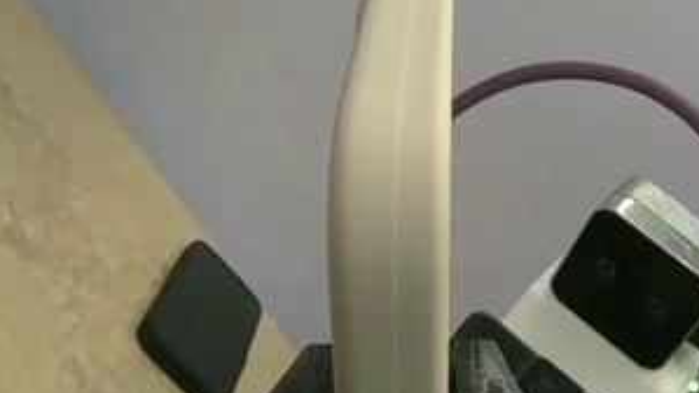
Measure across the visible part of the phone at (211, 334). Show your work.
Physical size ≈ 7.7 cm
Opposite edges: (162, 285), (243, 366)
Size in the image = sqrt((243 - 162)^2 + (366 - 285)^2) = 115 px
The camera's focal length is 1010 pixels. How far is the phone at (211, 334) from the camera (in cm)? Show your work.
Depth = focal length * physical size / size in the image = 1010 * 7.7 / 115 = 67.6 cm
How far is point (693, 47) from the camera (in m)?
0.754
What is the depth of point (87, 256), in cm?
62.3
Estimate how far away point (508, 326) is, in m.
0.302
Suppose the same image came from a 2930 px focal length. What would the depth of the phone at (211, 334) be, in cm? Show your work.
Depth = focal length * physical size / size in the image = 2930 * 7.7 / 115 = 196.2 cm
